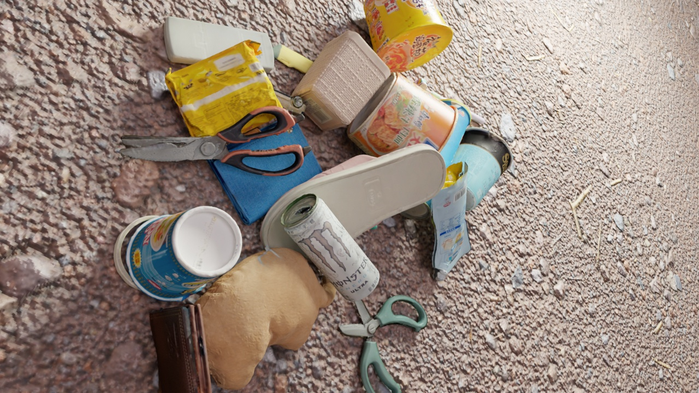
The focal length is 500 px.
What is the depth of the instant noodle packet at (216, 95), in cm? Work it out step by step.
Edges: (179, 109), (267, 74)
True span: about 11.9 cm
Apparent span = sqrt((267 - 179)^2 + (109 - 74)^2) = 95 px
Distance from the camera = focal length * true span / apparent span = 500 * 11.9 / 95 = 62.6 cm
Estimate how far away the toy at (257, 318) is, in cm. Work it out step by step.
Edges: (210, 374), (334, 287)
True span: about 18.3 cm
Apparent span = sqrt((334 - 210)^2 + (374 - 287)^2) = 151 px
Distance from the camera = focal length * true span / apparent span = 500 * 18.3 / 151 = 60.6 cm
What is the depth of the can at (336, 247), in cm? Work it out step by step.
Edges: (292, 201), (370, 294)
True span: about 15.2 cm
Apparent span = sqrt((370 - 292)^2 + (294 - 201)^2) = 121 px
Distance from the camera = focal length * true span / apparent span = 500 * 15.2 / 121 = 62.8 cm
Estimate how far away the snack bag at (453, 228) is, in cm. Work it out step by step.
Edges: (449, 166), (451, 269)
True span: about 16.6 cm
Apparent span = sqrt((451 - 449)^2 + (269 - 166)^2) = 103 px
Distance from the camera = focal length * true span / apparent span = 500 * 16.6 / 103 = 80.6 cm
